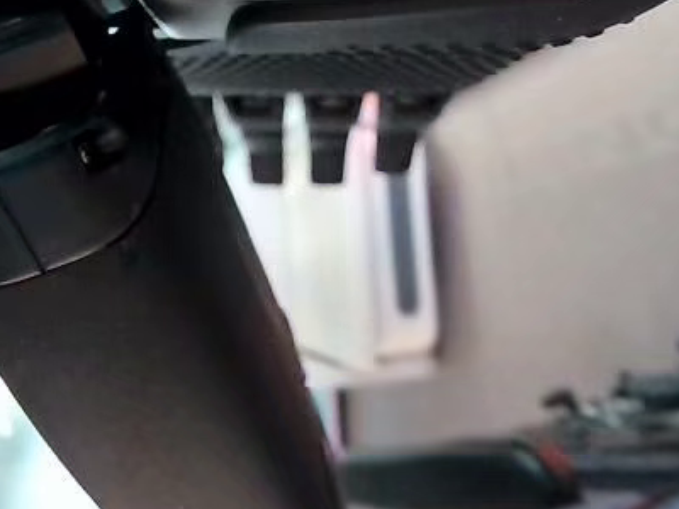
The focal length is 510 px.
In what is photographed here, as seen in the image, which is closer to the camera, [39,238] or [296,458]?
[39,238]

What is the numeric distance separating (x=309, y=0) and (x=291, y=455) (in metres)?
0.06

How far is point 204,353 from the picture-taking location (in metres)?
0.07

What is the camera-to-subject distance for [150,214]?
5.9 cm

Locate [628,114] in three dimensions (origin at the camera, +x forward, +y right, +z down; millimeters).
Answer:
(858, 435, -214)

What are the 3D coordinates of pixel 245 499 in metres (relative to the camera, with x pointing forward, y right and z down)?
(0.076, -0.014, 0.037)

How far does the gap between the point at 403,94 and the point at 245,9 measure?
43 mm

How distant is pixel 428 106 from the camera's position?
113 millimetres

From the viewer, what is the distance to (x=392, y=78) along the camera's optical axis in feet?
0.28

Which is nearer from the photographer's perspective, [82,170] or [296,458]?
[82,170]

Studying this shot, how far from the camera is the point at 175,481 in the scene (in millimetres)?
72

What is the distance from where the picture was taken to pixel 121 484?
0.235ft

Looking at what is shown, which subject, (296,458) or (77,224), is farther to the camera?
(296,458)

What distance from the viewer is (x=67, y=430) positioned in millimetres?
65

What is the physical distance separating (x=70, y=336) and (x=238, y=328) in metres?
0.02

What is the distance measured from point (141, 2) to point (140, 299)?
1.40 inches

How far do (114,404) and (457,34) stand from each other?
6.5cm

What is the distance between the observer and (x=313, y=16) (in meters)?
0.06

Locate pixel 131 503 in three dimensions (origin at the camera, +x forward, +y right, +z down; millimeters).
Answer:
(73, -31, 37)

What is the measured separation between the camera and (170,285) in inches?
2.40

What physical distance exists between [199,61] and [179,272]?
0.04 m
